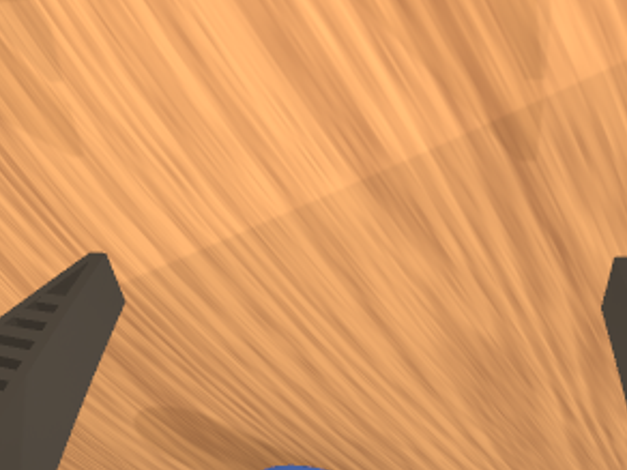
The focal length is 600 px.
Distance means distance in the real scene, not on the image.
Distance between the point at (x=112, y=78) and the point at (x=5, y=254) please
7.7 cm

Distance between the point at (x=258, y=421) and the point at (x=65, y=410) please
10.5 cm

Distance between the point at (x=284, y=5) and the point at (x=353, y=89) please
2.1 cm

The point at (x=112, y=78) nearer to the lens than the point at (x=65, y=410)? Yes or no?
no

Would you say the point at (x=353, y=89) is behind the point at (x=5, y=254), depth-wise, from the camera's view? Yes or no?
no

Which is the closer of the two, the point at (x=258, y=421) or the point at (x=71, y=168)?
the point at (x=71, y=168)

